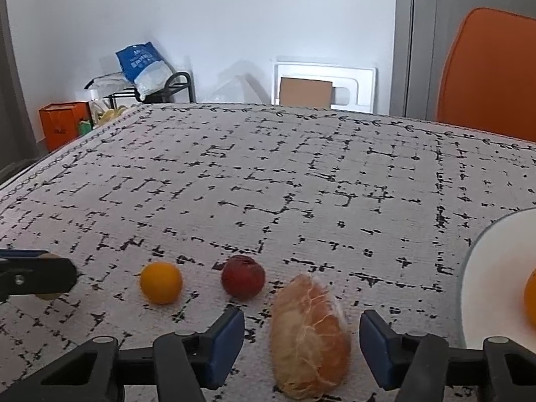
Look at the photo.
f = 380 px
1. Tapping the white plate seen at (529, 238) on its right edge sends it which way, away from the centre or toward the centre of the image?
Toward the centre.
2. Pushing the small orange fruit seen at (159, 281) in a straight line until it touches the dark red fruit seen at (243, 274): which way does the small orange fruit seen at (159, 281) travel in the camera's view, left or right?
Right.
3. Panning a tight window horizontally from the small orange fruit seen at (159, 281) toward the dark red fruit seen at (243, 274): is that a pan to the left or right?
Right.
